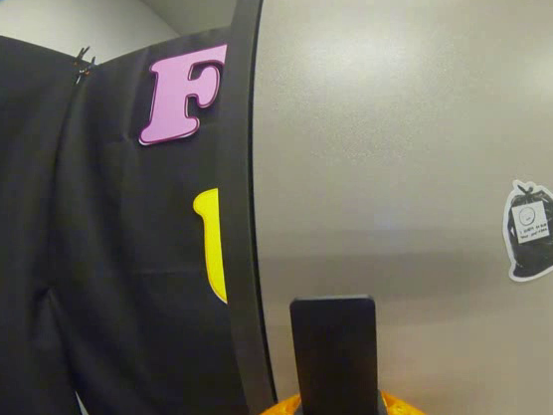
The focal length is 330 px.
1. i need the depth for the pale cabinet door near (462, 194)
129 mm
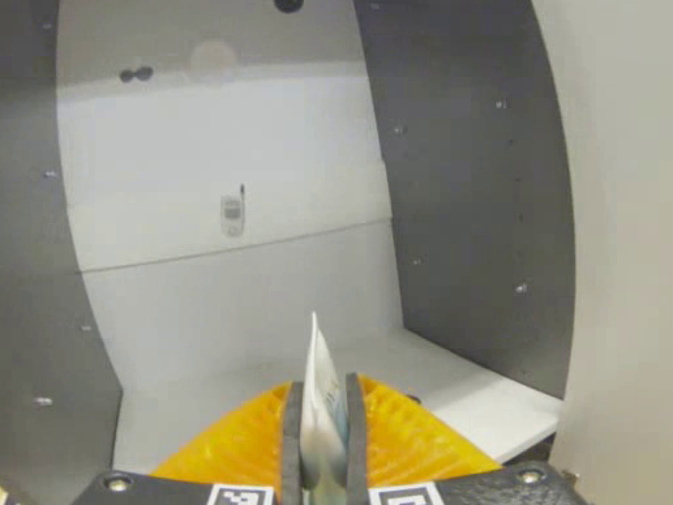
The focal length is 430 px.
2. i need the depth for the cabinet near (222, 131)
425 mm
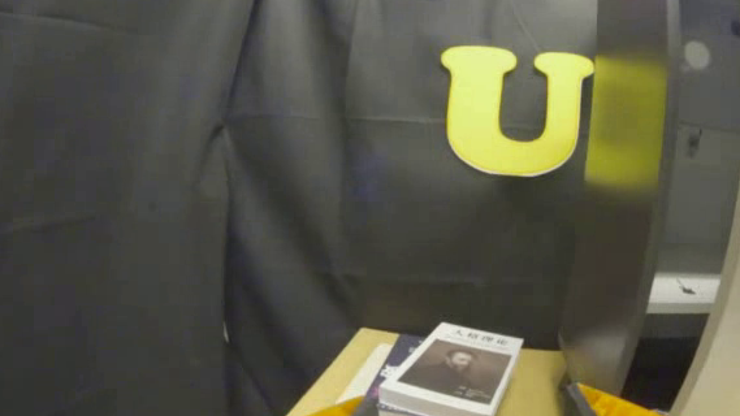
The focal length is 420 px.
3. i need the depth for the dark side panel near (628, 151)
460 mm
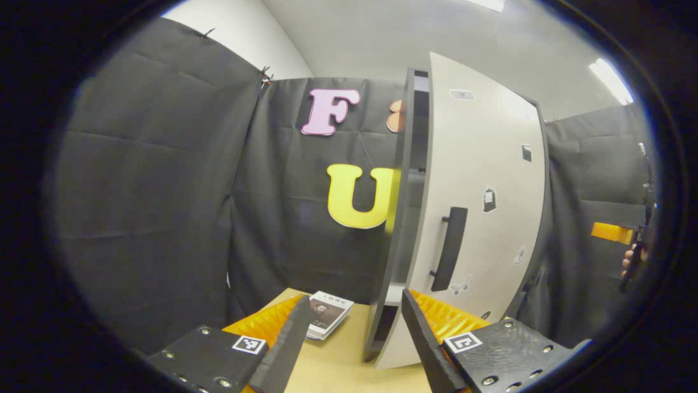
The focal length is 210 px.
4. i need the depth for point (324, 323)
564 mm
